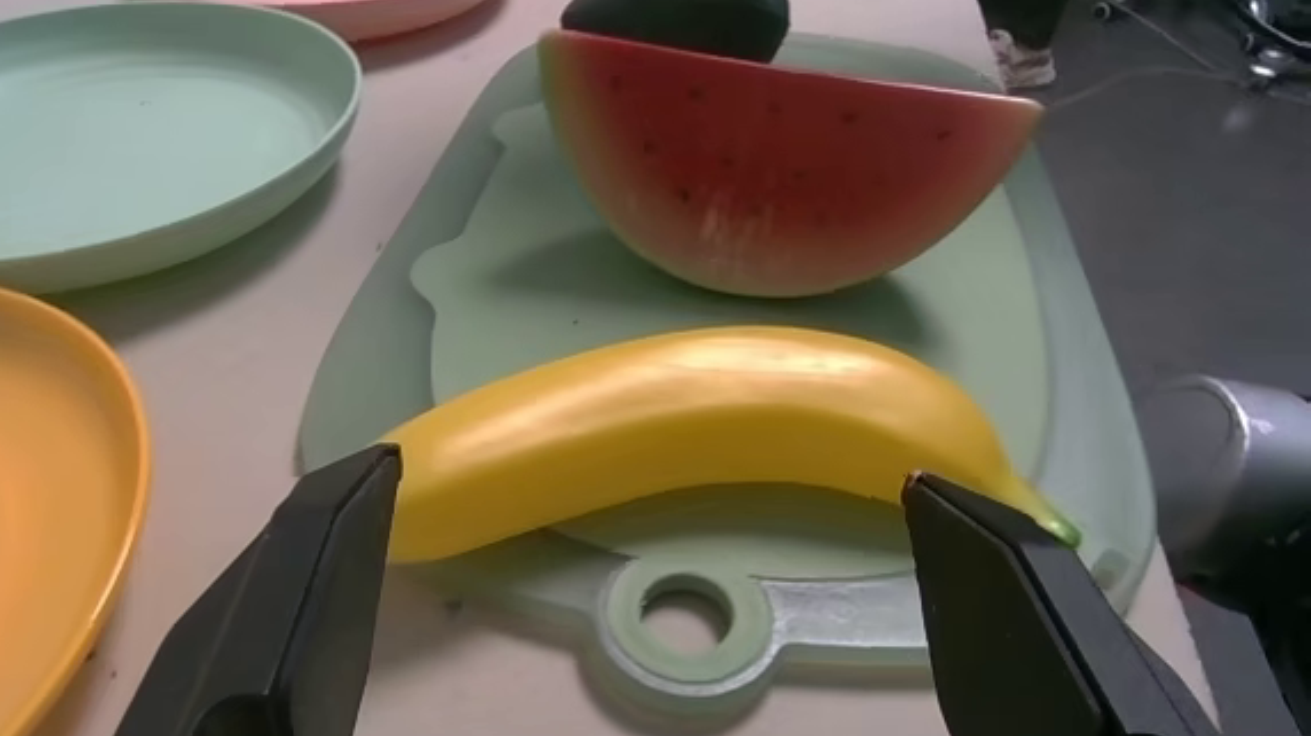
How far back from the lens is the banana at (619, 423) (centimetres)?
Around 19.2 centimetres.
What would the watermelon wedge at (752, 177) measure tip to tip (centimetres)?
close to 11.4 centimetres
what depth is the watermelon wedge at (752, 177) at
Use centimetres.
24.5 centimetres.
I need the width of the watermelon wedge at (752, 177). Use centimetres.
I'd put it at 6.0 centimetres.
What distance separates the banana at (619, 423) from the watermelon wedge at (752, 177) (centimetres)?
Roughly 9.4 centimetres in a straight line.
